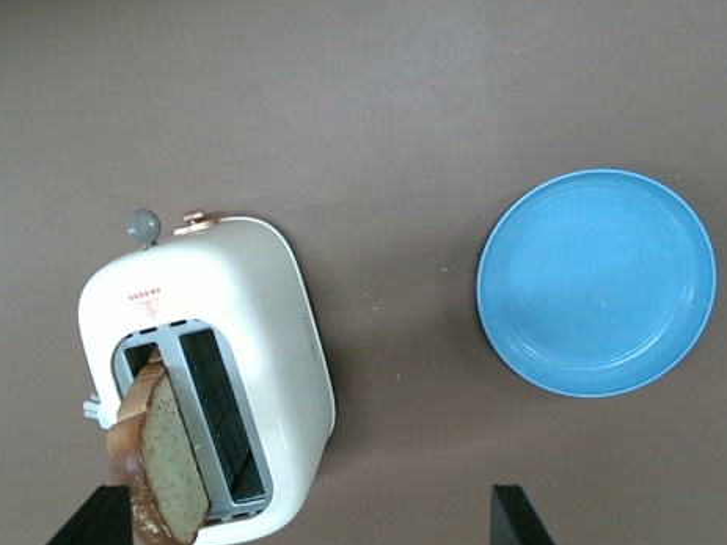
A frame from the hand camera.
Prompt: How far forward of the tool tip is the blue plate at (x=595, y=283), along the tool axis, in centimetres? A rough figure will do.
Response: 37

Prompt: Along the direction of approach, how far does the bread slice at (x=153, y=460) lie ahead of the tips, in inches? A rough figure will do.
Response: 8

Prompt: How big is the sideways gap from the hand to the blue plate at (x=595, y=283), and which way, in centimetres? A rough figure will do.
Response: right by 22

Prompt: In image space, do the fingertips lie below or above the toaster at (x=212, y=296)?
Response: below

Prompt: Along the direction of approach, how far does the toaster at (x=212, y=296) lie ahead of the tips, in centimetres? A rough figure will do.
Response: 24

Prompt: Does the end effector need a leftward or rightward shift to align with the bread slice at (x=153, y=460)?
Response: left

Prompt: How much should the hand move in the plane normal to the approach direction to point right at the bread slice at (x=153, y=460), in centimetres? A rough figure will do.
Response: left by 11, then down by 7

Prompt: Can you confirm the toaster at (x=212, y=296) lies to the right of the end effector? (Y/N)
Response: N

